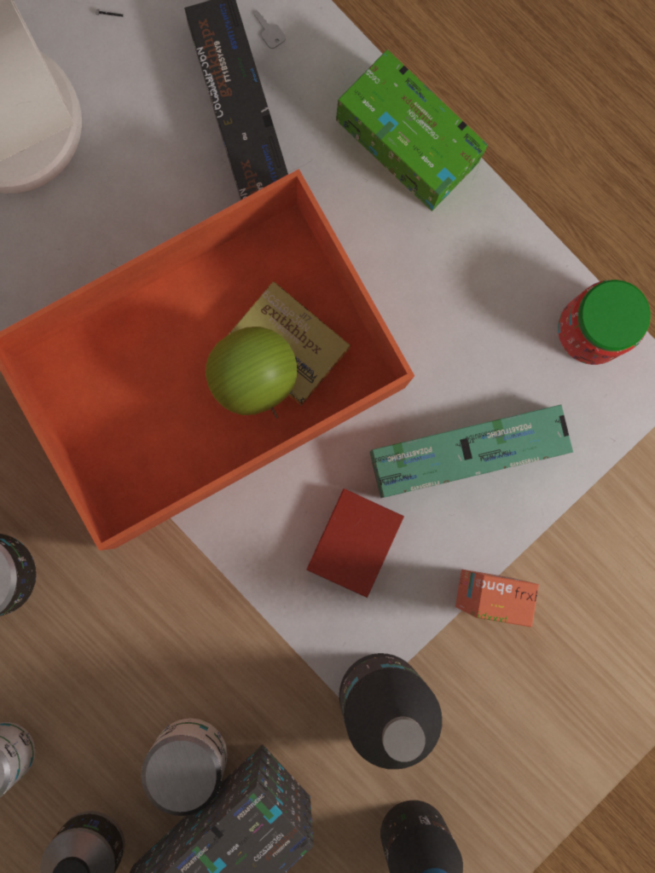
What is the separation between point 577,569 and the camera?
1.444 metres

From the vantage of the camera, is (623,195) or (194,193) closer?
(194,193)

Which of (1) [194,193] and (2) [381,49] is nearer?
(1) [194,193]

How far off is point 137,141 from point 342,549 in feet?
1.370

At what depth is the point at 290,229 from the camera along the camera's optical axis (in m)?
1.452

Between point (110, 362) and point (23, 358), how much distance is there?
7.9 cm

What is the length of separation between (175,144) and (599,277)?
1043 millimetres

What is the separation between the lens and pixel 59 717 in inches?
56.16

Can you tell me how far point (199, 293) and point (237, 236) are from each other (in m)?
0.063

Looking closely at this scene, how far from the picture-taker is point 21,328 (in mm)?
1335

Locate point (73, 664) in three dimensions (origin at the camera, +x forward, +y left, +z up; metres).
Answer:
(1.429, 0.228, -0.205)

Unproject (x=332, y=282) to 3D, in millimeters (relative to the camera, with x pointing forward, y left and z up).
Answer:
(1450, -4, 140)

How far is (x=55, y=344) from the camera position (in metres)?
1.442

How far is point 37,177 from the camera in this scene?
1421 mm

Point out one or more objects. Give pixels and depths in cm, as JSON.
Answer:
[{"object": "bottle", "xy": [389, 712], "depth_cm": 118.8}, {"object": "can", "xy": [184, 767], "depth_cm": 130.6}]

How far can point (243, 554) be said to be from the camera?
4.717ft

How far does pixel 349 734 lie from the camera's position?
1244 mm
